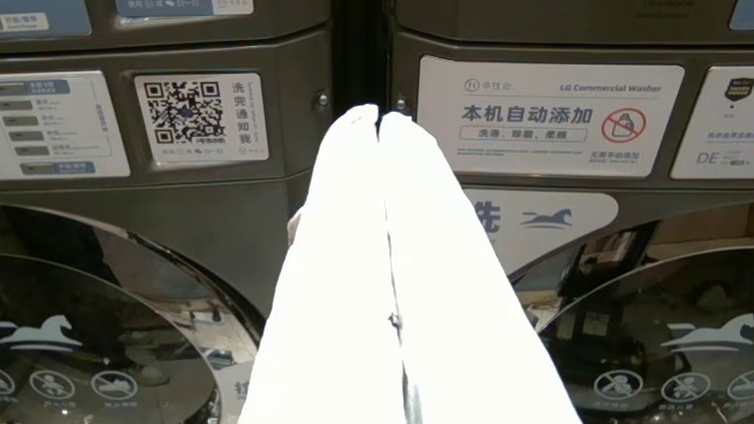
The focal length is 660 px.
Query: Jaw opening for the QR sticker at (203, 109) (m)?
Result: 0.098 metres
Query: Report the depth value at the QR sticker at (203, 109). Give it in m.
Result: 0.548 metres
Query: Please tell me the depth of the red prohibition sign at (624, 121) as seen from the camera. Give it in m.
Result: 0.523 metres
